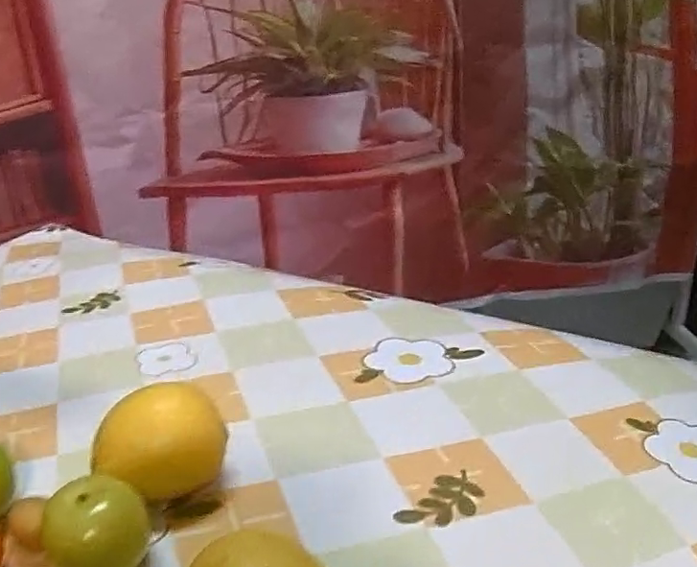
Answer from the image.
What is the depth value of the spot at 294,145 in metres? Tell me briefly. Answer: Looks like 0.969 metres.
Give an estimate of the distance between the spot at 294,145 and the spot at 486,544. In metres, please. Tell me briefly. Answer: Estimated: 0.749 metres.
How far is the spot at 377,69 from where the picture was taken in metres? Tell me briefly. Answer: It's about 0.957 metres away.
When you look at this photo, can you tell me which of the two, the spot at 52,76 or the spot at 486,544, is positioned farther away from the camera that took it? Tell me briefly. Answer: The spot at 52,76 sits farther back.
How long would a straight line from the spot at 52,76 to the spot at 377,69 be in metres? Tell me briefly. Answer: My estimate is 0.425 metres.
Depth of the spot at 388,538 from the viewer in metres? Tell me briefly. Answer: About 0.300 metres.
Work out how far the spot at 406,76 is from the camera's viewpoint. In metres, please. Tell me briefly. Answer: The camera is 0.972 metres from the spot at 406,76.
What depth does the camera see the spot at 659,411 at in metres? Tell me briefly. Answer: It's roughly 0.386 metres from the lens.
